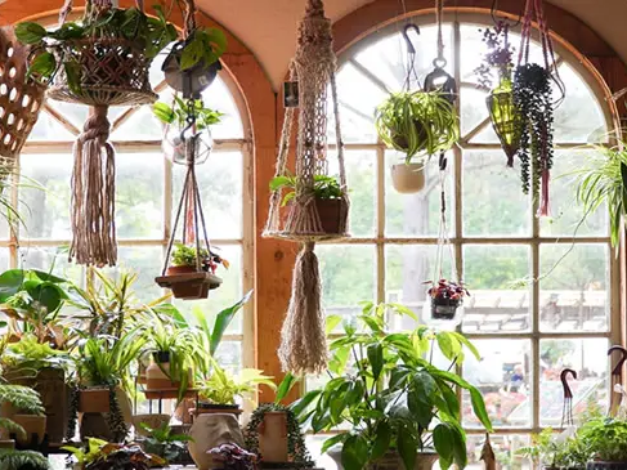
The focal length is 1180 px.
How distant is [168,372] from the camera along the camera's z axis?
3835 millimetres

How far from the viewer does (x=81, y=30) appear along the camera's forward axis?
318cm

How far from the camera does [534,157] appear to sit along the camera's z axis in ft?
13.0

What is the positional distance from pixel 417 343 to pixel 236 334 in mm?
756

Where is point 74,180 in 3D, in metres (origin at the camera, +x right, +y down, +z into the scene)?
(-0.66, -0.15, 3.27)

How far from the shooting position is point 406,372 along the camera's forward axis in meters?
3.94

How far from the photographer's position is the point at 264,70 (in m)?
4.67

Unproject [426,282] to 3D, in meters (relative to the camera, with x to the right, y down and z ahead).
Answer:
(0.41, 0.17, 4.28)

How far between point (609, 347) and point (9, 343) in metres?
2.34

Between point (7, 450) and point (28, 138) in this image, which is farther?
point (28, 138)

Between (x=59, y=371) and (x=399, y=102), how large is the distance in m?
1.48

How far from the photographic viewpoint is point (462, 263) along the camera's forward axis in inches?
185

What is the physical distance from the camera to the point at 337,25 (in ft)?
15.4

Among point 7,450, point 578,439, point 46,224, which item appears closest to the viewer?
point 7,450

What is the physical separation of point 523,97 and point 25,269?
200 cm

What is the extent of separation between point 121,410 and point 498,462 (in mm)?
1622

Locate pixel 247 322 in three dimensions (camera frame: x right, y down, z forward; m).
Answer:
(-0.26, 0.35, 4.66)

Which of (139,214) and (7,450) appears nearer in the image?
(7,450)

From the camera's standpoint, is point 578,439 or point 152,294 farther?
point 152,294

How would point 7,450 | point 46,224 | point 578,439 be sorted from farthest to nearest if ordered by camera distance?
point 46,224 → point 578,439 → point 7,450

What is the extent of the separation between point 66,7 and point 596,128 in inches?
93.3

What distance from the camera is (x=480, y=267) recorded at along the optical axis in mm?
4722

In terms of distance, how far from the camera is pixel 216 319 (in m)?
4.26
